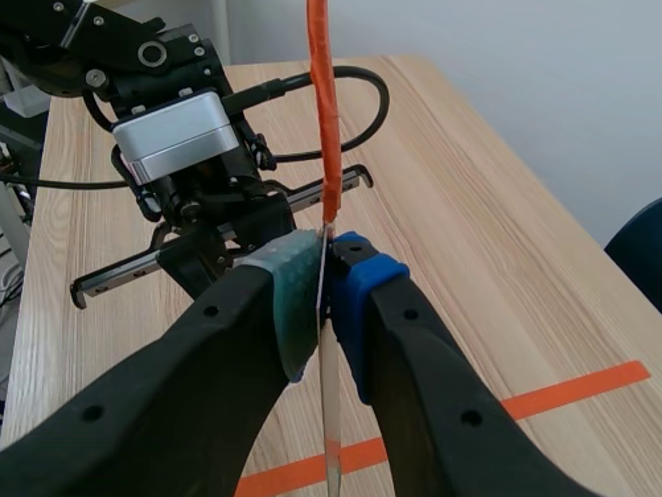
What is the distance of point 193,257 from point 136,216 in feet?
1.17

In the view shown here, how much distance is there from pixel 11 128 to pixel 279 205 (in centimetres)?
111.3

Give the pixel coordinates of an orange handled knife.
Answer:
[319,58]

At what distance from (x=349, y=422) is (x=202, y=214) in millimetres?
234

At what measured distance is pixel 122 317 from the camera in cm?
49.4

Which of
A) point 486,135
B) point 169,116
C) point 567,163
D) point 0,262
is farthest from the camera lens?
point 0,262

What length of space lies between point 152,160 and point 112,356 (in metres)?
0.28

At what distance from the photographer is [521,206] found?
634 millimetres

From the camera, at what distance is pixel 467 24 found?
3.239 ft

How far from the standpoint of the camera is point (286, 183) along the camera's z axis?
2.126 feet

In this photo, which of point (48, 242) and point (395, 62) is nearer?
point (48, 242)

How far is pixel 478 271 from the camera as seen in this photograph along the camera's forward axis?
1.810ft

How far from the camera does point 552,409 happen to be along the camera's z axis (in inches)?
17.05

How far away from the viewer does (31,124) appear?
115.0 centimetres

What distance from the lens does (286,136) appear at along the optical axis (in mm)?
721

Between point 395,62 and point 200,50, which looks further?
point 395,62

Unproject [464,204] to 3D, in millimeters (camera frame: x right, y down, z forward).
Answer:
(166, -55, 632)

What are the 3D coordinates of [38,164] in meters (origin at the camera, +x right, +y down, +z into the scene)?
(-0.636, -0.184, 1.175)
